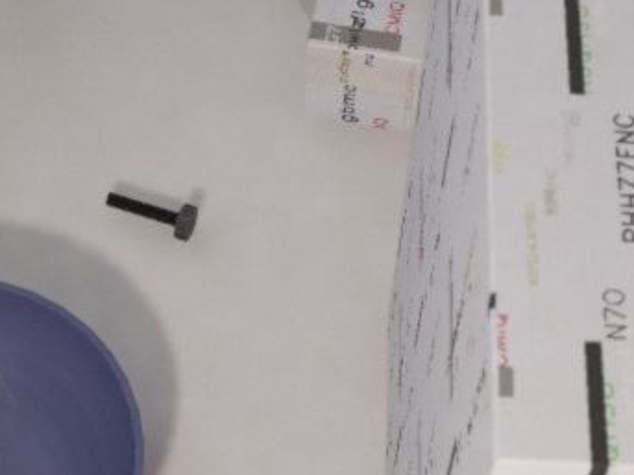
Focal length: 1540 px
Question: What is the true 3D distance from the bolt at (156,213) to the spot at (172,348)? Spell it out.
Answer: six centimetres

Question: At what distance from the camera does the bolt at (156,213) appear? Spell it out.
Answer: sixty centimetres

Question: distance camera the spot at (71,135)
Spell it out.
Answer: sixty-three centimetres

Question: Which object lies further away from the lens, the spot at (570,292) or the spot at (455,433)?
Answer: the spot at (455,433)

